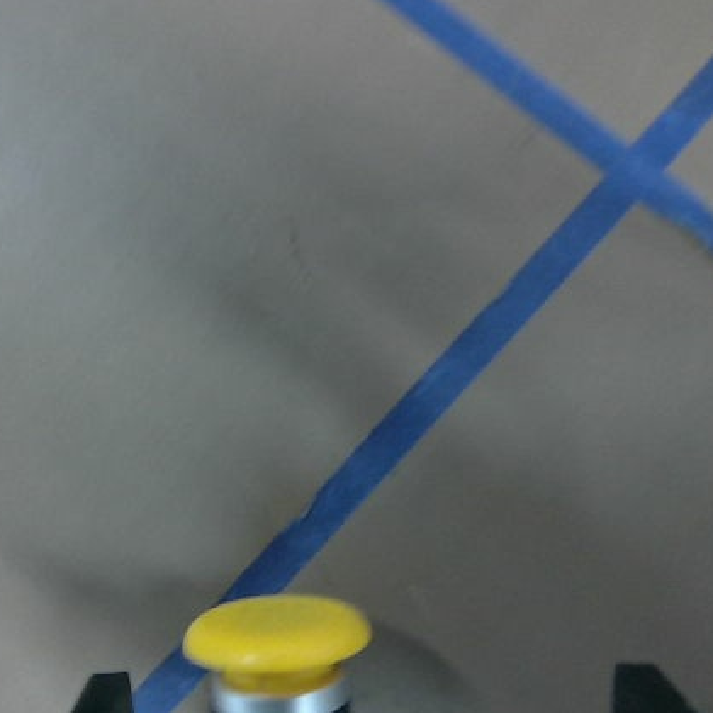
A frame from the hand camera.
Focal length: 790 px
### Give me a length estimate for the yellow button. Say it as you would aloud.
Four centimetres

